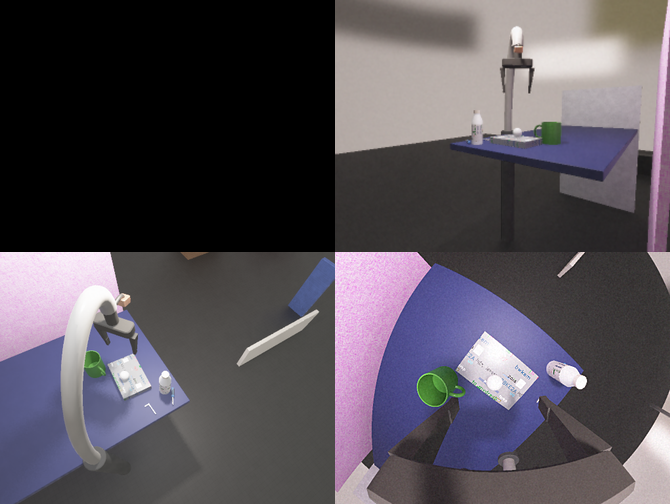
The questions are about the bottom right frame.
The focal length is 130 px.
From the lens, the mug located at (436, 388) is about 15.4 inches away.
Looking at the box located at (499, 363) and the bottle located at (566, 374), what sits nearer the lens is the bottle.
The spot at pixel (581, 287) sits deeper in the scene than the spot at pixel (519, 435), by 19.4 inches.
